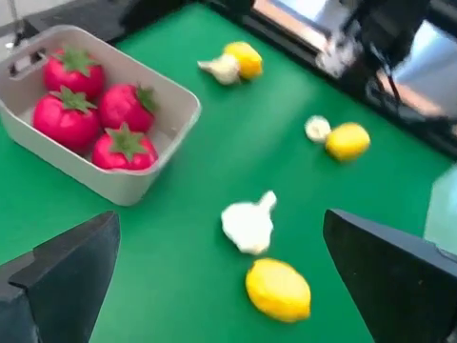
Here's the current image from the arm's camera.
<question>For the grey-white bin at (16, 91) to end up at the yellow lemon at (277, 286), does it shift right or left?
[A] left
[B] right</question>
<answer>B</answer>
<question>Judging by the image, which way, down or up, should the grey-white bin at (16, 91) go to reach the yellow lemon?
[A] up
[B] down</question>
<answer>B</answer>
